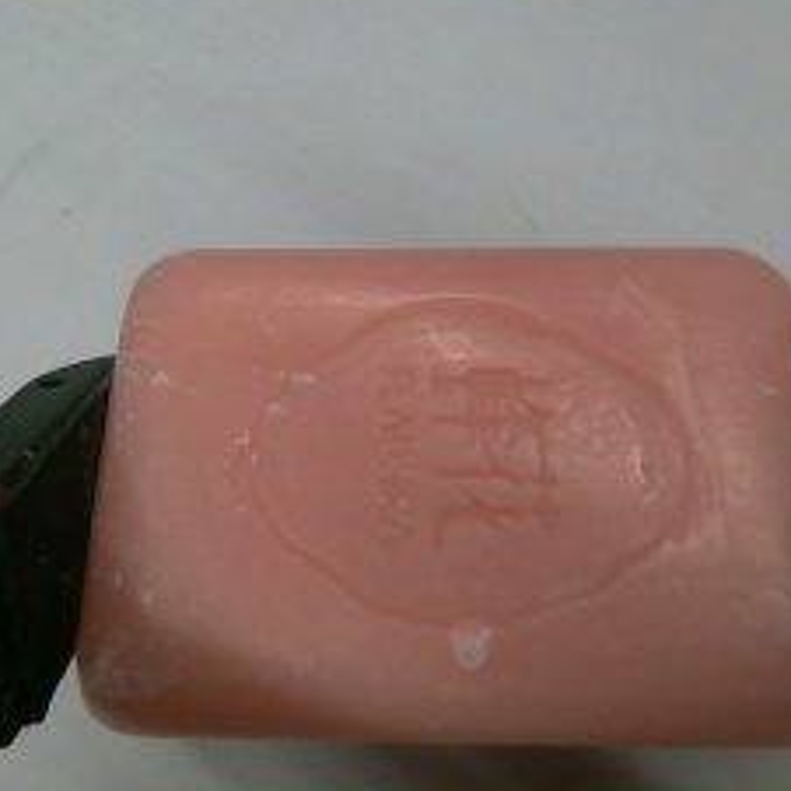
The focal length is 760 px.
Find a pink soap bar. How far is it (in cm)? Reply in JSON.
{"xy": [467, 523], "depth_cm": 7.3}
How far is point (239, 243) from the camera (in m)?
0.155
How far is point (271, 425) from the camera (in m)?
0.078
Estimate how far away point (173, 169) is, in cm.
16.5
